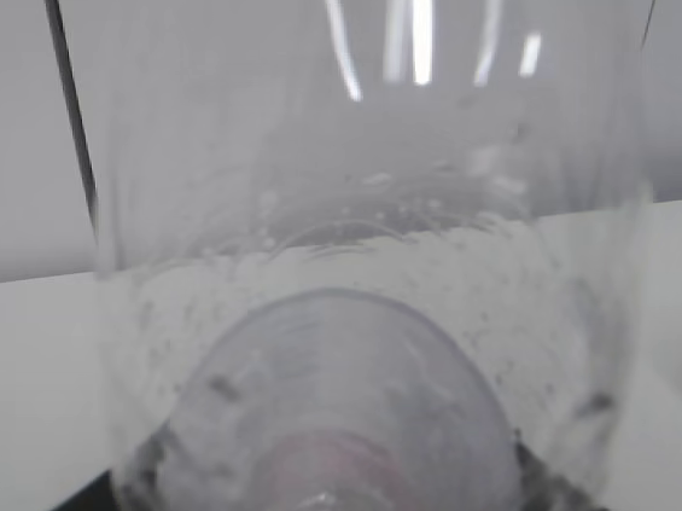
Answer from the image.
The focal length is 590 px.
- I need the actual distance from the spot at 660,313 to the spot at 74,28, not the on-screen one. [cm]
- 36.5 centimeters
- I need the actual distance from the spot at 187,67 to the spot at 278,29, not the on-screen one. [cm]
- 5.8 centimeters
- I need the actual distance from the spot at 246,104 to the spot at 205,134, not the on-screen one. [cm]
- 3.1 centimeters
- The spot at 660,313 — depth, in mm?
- 352 millimeters
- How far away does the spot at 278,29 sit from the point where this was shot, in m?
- 0.351 meters
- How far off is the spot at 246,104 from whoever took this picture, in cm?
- 36.3 centimeters
